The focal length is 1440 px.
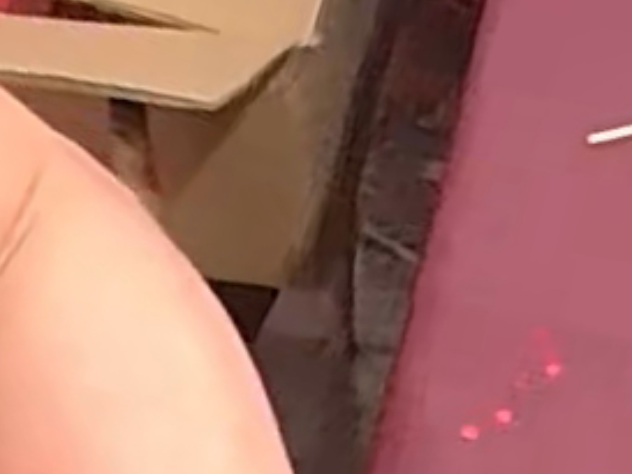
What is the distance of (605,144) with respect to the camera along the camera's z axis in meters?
0.603

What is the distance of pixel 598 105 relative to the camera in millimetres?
613

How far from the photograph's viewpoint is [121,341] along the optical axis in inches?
12.13

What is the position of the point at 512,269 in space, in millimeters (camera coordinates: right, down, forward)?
(78, 13, 565)

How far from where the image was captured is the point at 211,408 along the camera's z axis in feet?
1.005

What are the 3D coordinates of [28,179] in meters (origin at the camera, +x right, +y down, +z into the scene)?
(-0.060, -0.013, 0.316)

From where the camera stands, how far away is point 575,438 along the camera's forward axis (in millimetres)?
503

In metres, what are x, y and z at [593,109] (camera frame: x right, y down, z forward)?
(0.120, -0.055, 0.613)

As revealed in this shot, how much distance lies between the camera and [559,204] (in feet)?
1.927

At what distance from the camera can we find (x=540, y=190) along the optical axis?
0.592 meters

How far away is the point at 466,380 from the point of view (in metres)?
0.523

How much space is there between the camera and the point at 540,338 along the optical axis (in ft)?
1.750
